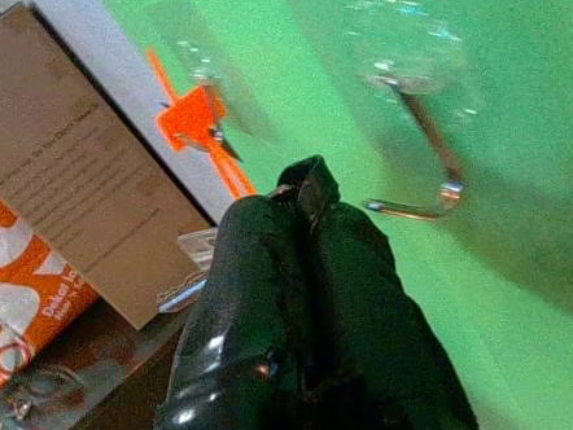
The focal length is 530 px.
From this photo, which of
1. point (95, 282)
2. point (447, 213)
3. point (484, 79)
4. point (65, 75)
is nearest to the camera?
point (484, 79)

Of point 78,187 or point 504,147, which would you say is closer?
point 504,147

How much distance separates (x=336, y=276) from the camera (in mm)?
73

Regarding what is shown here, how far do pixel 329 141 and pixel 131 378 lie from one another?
578mm

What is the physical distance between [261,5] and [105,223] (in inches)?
21.40

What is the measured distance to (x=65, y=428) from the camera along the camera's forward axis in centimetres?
62.8

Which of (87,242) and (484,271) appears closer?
(484,271)

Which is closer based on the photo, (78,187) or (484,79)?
(484,79)

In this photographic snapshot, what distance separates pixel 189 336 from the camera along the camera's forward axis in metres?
0.066

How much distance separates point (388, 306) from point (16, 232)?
0.736m

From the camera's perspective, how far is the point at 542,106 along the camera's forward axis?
7.0cm

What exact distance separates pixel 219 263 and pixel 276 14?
2.33 inches

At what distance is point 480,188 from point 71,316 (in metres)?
0.769

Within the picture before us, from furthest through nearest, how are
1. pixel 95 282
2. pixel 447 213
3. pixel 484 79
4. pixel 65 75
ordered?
pixel 95 282 > pixel 65 75 > pixel 447 213 > pixel 484 79

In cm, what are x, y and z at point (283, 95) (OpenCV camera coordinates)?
(-0.1, -3.1, 13.3)

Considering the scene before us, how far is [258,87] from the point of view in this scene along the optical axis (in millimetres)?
145

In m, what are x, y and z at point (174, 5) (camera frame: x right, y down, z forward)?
(-0.035, -0.066, 0.156)

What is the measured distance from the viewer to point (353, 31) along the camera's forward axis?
0.089 meters

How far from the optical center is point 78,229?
23.51 inches

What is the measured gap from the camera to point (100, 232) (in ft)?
1.994

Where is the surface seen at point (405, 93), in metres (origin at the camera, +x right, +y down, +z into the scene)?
(0.020, -0.021, 0.088)

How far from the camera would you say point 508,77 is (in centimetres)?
7.0
